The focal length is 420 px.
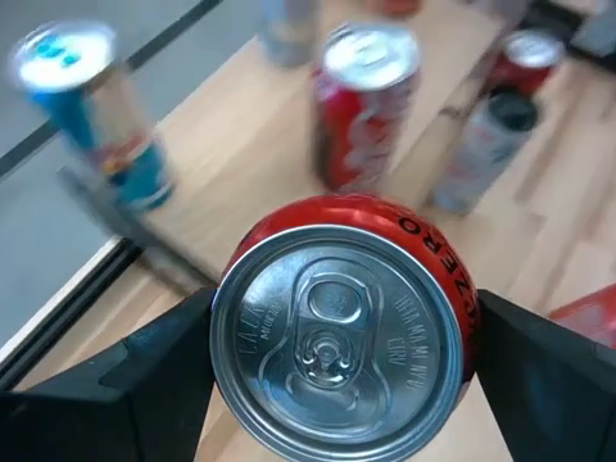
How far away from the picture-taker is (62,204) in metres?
1.45

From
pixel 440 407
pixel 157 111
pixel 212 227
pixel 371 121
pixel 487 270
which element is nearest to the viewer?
pixel 440 407

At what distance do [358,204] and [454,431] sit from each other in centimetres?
38.4

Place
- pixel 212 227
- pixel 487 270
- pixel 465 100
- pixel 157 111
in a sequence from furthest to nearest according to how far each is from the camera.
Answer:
pixel 157 111 → pixel 465 100 → pixel 487 270 → pixel 212 227

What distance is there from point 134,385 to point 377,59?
22.4cm

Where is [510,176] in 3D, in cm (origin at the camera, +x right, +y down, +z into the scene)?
(25.4, -6.9, 52.2)

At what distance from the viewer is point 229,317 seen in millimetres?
93

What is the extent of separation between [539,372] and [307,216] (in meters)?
0.05

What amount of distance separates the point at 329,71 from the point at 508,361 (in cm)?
19.4

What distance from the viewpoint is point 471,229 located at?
48.8 cm

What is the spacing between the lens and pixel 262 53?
1.301ft

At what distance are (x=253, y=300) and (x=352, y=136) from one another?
0.614 ft

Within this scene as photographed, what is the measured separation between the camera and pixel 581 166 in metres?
0.53

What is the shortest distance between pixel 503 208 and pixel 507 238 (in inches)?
1.55

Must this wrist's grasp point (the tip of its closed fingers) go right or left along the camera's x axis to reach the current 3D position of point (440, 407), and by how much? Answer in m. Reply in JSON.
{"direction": "right", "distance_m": 0.018}

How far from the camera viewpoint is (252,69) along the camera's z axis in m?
0.39

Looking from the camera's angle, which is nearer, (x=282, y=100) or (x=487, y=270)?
(x=282, y=100)

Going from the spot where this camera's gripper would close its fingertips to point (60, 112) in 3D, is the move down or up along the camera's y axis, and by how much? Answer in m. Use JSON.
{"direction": "up", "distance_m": 0.084}

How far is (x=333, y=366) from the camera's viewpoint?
91mm

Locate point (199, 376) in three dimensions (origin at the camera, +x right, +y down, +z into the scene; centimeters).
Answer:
(-2.3, 3.0, 8.6)

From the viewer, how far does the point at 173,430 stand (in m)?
0.07

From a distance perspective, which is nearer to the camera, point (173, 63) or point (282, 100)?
point (282, 100)

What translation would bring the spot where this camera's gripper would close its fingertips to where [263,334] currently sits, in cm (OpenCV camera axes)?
(-2.0, 0.3, -1.6)

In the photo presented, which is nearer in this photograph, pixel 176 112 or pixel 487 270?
pixel 176 112

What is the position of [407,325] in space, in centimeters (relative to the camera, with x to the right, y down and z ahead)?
(2.1, 2.0, 8.7)

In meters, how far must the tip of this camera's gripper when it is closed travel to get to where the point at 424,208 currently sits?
0.41

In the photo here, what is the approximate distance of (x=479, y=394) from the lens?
41.0cm
